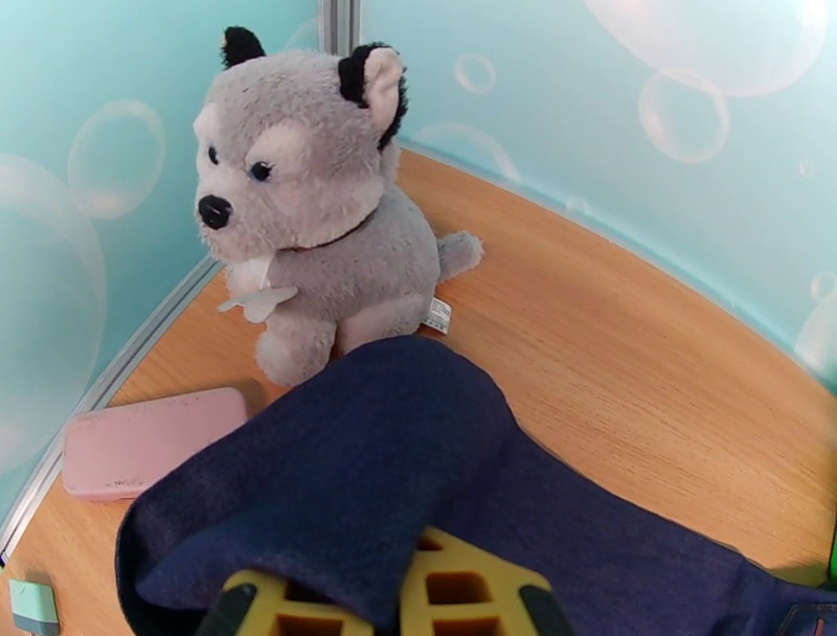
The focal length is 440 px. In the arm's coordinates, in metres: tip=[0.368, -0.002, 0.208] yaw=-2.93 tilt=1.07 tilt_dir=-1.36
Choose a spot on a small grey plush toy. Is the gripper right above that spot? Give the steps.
Small grey plush toy: pixel (333, 259)
Going straight down, the gripper lands at: (393, 564)
Offset right in the image ≈ -0.035 m
Offset up in the image ≈ 0.155 m
Image right, in the arm's axes = (cos(yaw), sin(yaw)) = (cos(-2.93), sin(-2.93)) = (-0.978, -0.210)
Image up, in the arm's axes = (-sin(yaw), cos(yaw)) = (0.210, -0.978)
Move = offset right × image right + offset up × image up = -0.035 × (-0.978, -0.210) + 0.155 × (0.210, -0.978) = (0.067, -0.144) m
New position = tip + move = (0.368, -0.002) + (0.067, -0.144) = (0.435, -0.146) m
Length of the move = √(0.067² + (-0.144)²) = 0.159 m
Lined up (within 0.02 m)? 0.159 ≥ 0.02, so no
